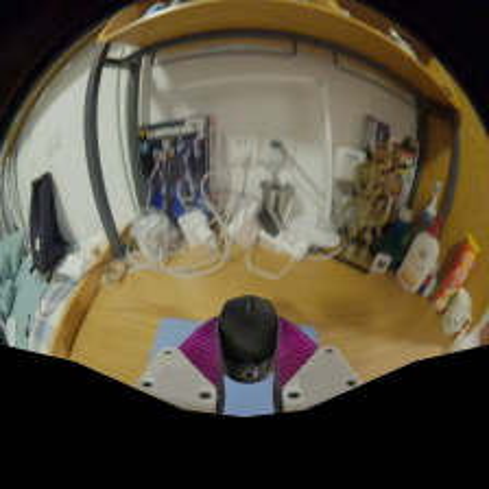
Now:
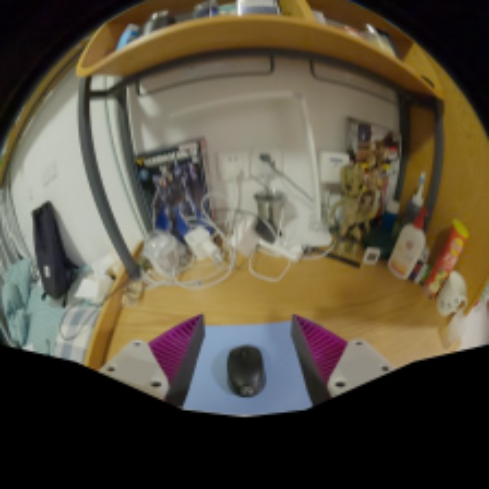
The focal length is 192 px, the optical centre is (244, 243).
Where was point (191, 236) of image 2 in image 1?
[185, 219]
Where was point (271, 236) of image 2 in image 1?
[275, 229]
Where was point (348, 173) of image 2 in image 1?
[363, 171]
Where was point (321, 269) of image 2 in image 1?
[326, 271]
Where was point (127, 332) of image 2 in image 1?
[102, 316]
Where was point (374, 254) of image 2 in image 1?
[384, 261]
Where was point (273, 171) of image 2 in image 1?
[284, 159]
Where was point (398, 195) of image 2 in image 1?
[411, 203]
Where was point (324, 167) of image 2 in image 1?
[338, 162]
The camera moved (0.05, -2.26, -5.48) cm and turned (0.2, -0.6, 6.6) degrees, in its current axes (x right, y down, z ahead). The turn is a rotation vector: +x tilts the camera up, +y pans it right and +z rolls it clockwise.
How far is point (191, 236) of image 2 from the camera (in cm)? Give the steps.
Same point in image 1: (185, 219)
Lens distortion: small
Corrected for the turn = (185, 219) rotated by (-0.2, 0.6, -6.6) degrees = (185, 227)
Shift in y = 227 − 236 = -9 px, too small to triangulate
Depth ≈ 51.3 cm
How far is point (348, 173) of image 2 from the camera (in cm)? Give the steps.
Same point in image 1: (363, 171)
Lens distortion: too large to triangulate
Depth ≈ 41.5 cm
